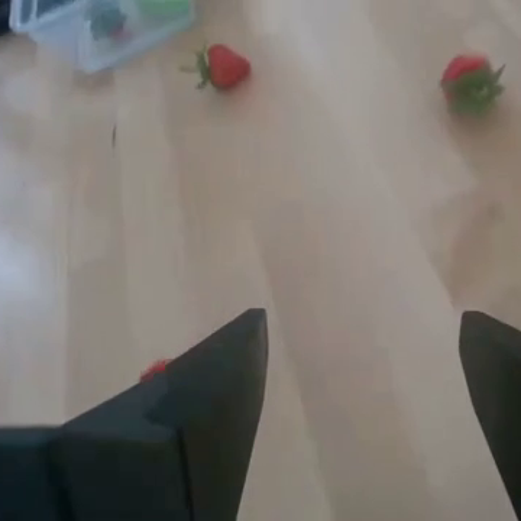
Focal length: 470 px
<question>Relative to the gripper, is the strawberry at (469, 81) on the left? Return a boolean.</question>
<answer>False</answer>
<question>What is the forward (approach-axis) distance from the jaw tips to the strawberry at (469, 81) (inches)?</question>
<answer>8.7</answer>
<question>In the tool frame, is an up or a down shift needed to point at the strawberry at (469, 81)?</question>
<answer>up</answer>
